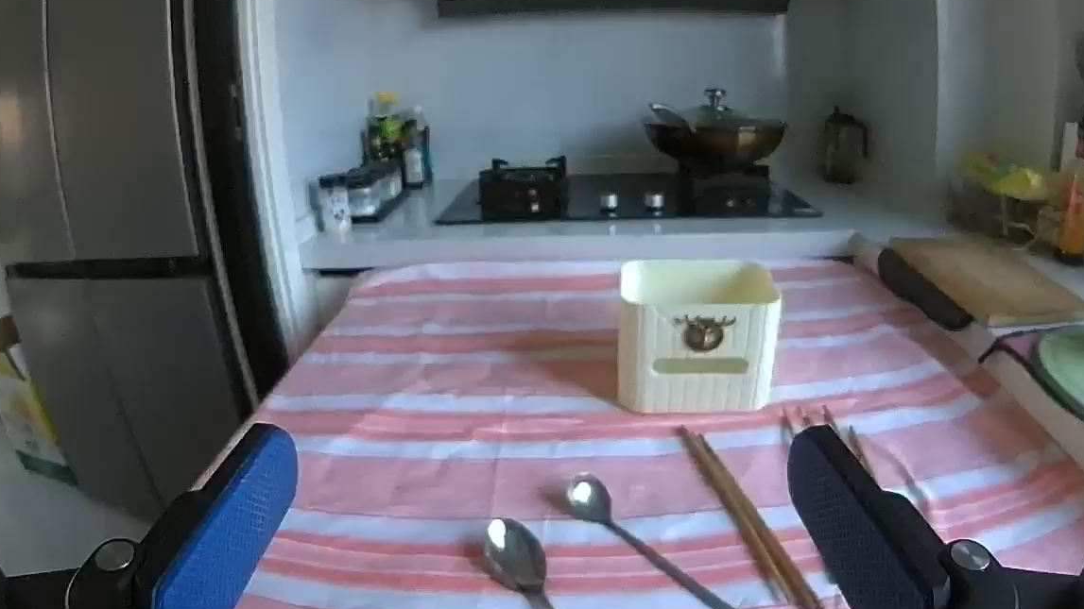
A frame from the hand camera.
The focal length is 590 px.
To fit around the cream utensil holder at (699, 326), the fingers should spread 15.7 centimeters.
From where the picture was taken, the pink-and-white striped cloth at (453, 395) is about 63.1 centimeters away.
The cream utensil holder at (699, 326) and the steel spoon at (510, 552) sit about 27.6 centimeters from each other.
